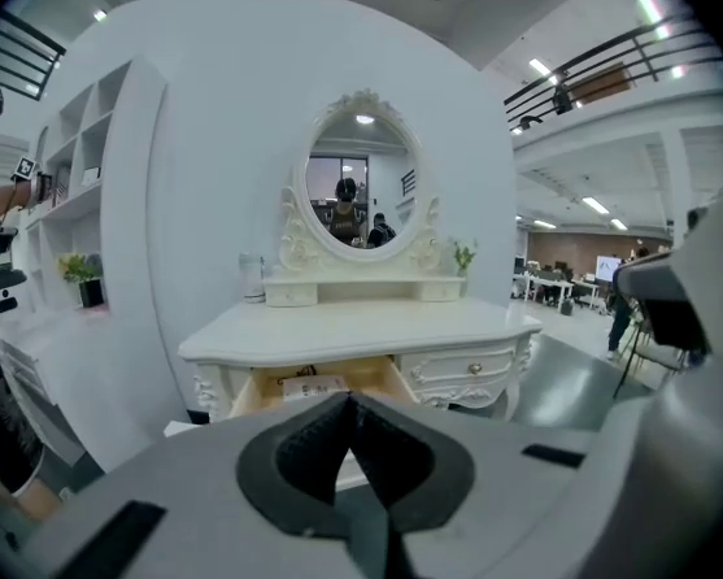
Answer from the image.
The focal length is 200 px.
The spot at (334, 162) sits 27.4 in from the camera.
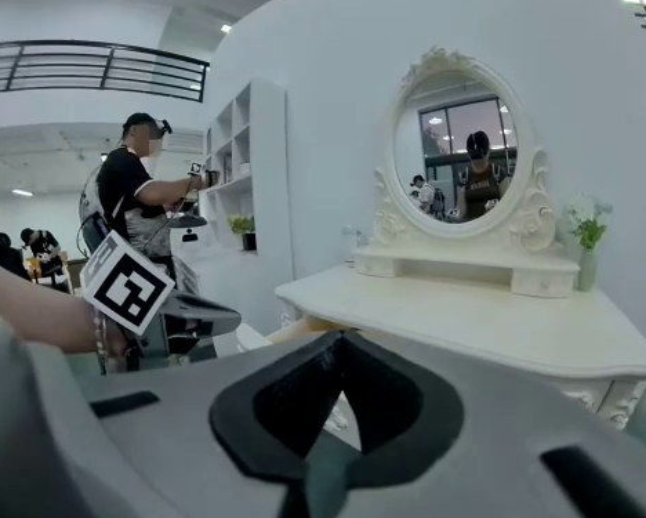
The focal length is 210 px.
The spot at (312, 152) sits 43.1 in from the camera.
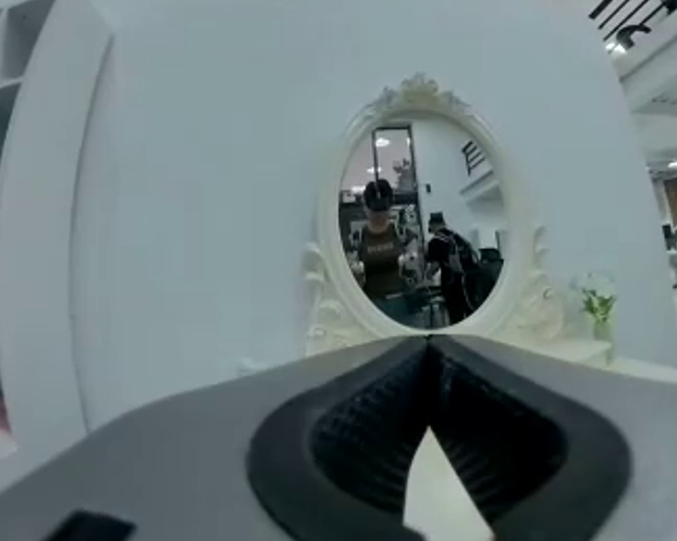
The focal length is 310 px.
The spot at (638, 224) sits 29.5 in from the camera.
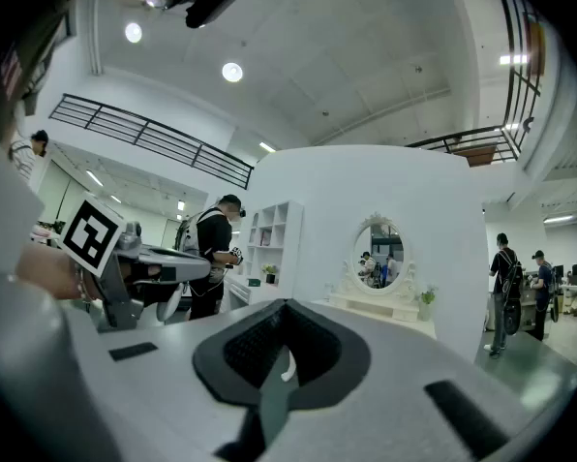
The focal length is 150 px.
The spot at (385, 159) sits 51.0 in from the camera.
